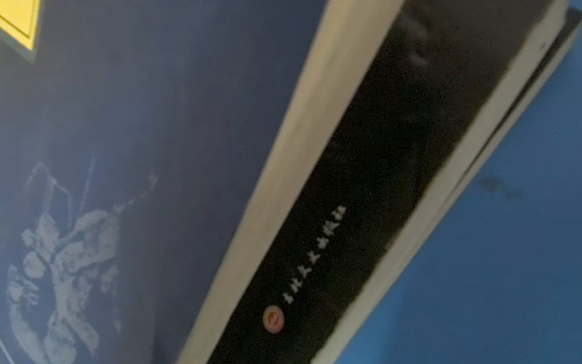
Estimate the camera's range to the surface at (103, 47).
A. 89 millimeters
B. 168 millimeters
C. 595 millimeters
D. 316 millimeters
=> A
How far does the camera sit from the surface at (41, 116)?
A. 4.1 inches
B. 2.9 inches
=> A
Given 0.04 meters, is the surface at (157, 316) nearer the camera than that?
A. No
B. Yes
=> A
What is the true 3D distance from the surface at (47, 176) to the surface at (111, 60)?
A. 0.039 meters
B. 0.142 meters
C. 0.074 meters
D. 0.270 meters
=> A
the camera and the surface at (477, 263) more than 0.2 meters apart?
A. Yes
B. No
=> B
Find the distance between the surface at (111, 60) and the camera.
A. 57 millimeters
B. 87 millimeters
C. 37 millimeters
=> B
